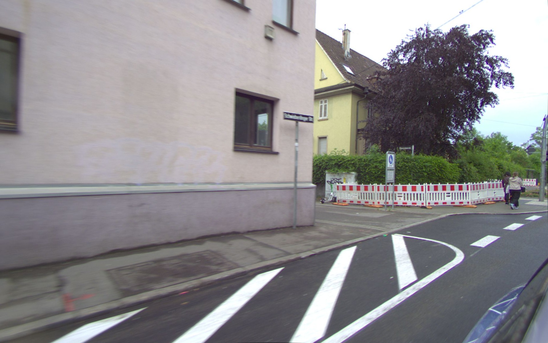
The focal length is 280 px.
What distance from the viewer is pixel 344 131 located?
2238cm

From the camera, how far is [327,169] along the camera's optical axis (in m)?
17.6

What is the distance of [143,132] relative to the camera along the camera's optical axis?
16.9ft

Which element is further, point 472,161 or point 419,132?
point 472,161

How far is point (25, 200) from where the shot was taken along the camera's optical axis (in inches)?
156

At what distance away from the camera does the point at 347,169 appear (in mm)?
16720

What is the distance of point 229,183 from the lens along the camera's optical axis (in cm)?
637

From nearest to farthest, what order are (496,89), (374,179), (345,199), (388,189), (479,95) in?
(388,189) → (345,199) → (374,179) → (479,95) → (496,89)

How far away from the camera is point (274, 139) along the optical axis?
7.50m

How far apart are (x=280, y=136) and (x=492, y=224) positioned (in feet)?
23.3

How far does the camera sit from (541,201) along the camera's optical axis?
14802 millimetres

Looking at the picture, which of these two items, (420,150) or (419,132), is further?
(420,150)

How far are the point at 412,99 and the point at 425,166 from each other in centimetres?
472

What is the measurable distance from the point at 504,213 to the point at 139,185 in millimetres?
13164

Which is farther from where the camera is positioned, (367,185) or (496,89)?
(496,89)

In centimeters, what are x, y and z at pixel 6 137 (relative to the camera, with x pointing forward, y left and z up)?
(391, 364, 41)

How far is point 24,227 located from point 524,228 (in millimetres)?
11287

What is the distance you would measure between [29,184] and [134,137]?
1.62m

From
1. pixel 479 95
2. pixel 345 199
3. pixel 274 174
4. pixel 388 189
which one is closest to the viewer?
pixel 274 174

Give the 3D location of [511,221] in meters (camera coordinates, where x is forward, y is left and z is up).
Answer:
(9.05, -7.69, -1.63)

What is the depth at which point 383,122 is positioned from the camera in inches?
699

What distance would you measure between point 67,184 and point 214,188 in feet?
8.26

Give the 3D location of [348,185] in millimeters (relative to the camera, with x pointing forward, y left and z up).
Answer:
(14551, -4035, -878)
